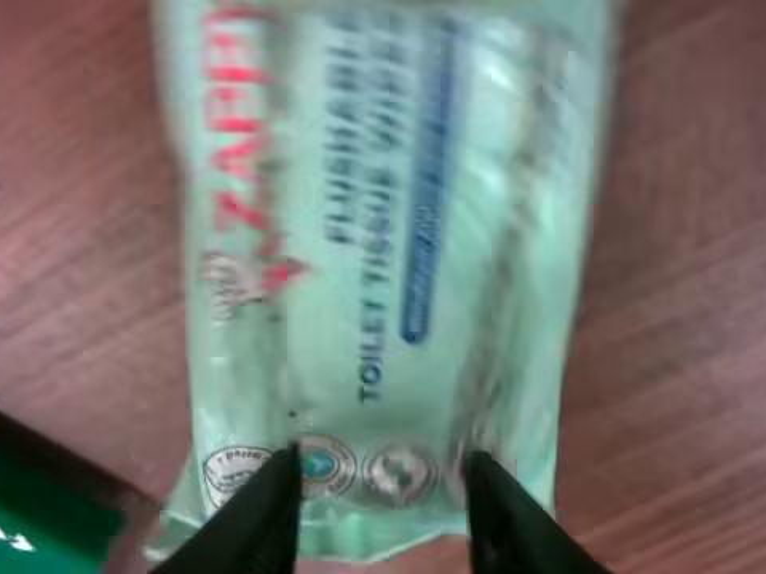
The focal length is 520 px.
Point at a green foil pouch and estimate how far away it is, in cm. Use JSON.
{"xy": [386, 121], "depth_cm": 9.8}
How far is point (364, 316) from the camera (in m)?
0.11
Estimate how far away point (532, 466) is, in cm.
12.0
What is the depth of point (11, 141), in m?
0.11
